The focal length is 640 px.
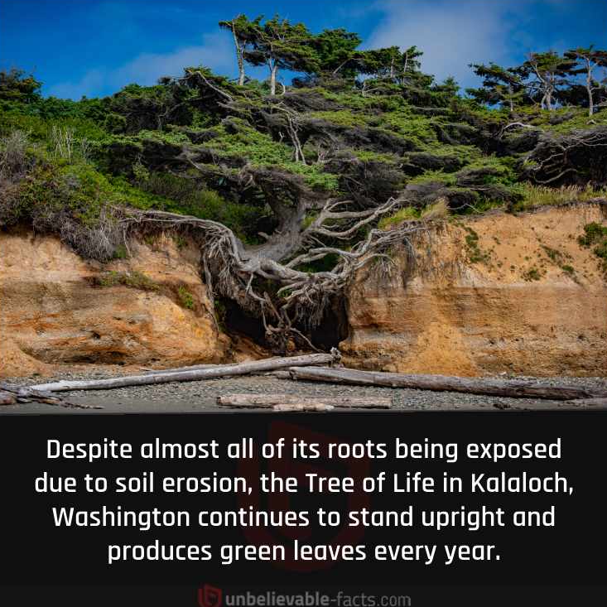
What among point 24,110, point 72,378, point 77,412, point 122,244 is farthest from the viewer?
point 24,110

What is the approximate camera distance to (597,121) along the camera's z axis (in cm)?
1912

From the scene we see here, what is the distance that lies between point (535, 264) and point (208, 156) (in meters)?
9.47

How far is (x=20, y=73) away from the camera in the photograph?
23.5 metres

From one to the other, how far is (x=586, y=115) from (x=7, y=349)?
1809 centimetres

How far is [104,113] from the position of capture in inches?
912

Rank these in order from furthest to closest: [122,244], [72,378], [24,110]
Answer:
[24,110], [122,244], [72,378]

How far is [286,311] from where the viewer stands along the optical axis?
61.8 ft

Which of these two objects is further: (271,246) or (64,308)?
(271,246)

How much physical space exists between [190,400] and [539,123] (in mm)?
15351

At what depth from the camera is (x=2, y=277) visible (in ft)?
49.2

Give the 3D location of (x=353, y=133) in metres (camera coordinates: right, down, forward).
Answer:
(1.47, -5.02, 18.93)

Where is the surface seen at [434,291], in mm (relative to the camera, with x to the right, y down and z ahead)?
(3352, -318, 16404)

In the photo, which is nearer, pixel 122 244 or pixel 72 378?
pixel 72 378

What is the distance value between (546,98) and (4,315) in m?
19.9

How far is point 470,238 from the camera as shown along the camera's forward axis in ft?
54.7

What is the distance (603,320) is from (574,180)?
6.71 metres

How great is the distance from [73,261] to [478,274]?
1013 centimetres

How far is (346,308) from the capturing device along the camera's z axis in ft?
57.9

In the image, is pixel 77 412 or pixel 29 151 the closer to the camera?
pixel 77 412

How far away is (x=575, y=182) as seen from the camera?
20.4 metres

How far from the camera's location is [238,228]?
20.3m

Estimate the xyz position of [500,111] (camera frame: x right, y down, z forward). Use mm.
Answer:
(6761, -6591, 21960)
